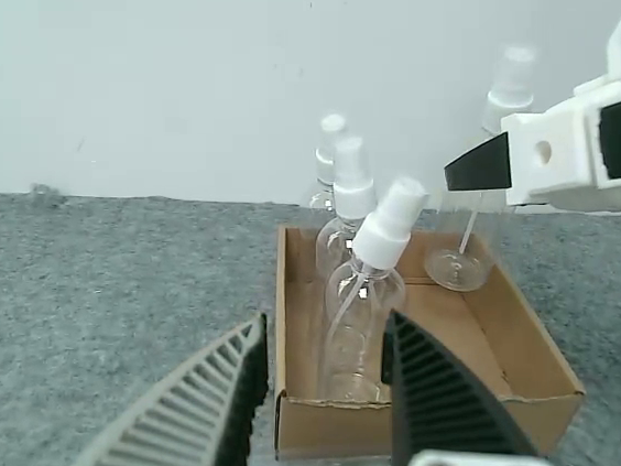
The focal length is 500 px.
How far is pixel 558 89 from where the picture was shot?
1.535 feet

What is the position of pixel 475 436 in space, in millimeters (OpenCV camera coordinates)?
(30, 37, 90)

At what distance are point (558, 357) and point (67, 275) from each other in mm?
362

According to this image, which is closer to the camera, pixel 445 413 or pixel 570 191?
pixel 445 413

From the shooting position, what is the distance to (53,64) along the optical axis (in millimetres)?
444

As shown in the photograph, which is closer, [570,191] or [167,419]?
[167,419]

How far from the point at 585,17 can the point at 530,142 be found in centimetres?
32.2

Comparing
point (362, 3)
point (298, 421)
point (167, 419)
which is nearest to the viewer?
point (167, 419)

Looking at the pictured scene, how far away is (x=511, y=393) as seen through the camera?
12.48 inches

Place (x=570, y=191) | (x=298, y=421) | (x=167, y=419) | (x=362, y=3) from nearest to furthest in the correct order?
(x=167, y=419) < (x=570, y=191) < (x=298, y=421) < (x=362, y=3)

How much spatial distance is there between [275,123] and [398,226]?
287mm

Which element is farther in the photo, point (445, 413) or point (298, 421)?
point (298, 421)

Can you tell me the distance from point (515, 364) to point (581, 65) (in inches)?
11.71

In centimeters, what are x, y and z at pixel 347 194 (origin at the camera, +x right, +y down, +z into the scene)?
(2.0, -2.1, 26.6)

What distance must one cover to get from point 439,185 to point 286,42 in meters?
0.21

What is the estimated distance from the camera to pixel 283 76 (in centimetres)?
45.4

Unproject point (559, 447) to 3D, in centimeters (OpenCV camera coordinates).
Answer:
(14.3, 12.3, 28.0)

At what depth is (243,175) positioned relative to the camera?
0.51 m

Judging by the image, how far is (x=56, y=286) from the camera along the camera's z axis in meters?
0.39

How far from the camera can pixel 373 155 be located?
0.50 metres

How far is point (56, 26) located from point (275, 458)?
1.277ft

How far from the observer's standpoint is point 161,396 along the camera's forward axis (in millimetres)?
98

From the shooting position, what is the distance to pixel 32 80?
45.1 centimetres
